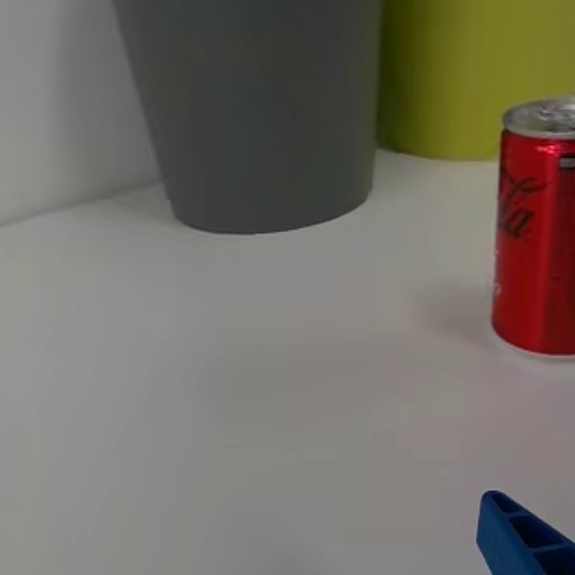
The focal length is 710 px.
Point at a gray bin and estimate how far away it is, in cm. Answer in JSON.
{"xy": [248, 13], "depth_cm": 40.8}
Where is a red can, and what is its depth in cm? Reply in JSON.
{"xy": [566, 189], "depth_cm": 27.2}
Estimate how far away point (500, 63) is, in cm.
50.9
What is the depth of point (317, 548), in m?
0.24
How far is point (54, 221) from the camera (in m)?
0.57
